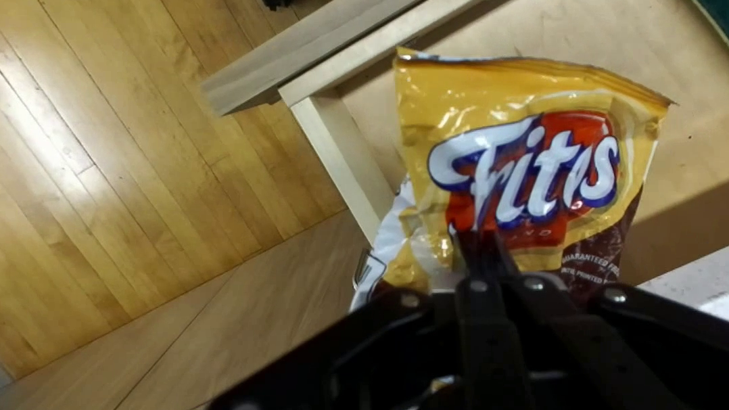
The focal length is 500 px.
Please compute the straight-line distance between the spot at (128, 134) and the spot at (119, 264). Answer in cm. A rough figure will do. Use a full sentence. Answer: As the crow flies, the spot at (128, 134) to the spot at (119, 264) is 33 cm.
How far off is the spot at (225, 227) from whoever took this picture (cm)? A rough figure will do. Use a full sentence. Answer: Seen from the camera, the spot at (225, 227) lies at a depth of 118 cm.
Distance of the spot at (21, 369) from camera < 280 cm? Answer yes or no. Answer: yes
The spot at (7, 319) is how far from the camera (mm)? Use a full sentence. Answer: From the viewpoint of this photo, the spot at (7, 319) is 1369 mm away.
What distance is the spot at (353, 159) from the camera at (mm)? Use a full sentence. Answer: The z-distance from the camera to the spot at (353, 159) is 311 mm.
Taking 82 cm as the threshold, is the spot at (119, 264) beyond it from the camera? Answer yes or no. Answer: yes
